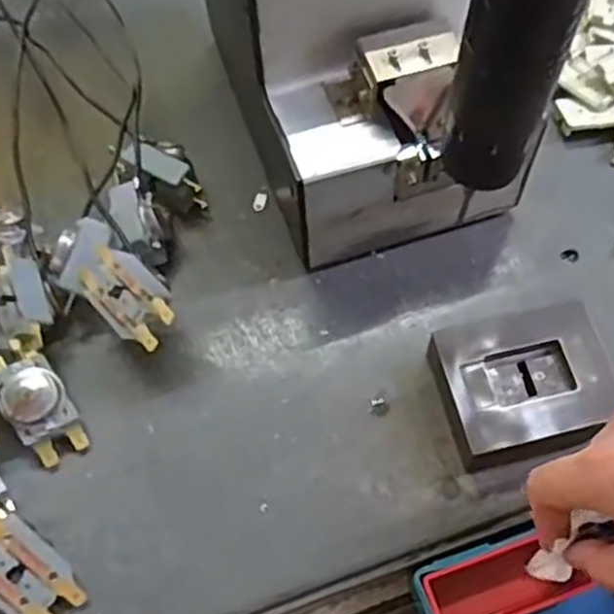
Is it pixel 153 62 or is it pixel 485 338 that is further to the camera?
pixel 153 62

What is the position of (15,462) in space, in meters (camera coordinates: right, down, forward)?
(-0.133, 0.073, 0.355)

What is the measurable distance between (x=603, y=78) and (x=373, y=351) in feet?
0.724

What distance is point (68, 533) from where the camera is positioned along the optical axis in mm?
341

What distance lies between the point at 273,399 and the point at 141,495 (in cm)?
7.6

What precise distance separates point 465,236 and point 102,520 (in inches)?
9.35

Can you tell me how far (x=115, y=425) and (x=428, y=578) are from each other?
0.167 metres

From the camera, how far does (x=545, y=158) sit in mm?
432

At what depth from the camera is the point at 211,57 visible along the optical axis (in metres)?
0.447

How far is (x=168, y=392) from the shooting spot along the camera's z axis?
14.84 inches

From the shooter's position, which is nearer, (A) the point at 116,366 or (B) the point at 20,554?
(B) the point at 20,554

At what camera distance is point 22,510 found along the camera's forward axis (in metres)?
0.344

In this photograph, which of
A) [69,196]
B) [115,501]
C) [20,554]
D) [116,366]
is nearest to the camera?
[20,554]

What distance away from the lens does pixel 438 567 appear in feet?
1.087

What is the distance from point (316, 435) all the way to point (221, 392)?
0.172 feet

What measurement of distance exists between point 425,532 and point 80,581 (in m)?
0.155

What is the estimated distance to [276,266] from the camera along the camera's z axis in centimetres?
41.0

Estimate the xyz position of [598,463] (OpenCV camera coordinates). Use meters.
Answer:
(0.109, 0.058, 0.262)

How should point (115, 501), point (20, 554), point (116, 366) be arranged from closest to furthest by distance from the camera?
point (20, 554) < point (115, 501) < point (116, 366)

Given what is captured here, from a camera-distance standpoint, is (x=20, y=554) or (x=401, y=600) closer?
(x=20, y=554)

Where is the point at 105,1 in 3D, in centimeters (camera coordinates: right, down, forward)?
(-11.9, -18.4, 47.6)

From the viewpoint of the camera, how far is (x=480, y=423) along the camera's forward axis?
335 millimetres

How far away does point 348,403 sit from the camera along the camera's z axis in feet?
1.208
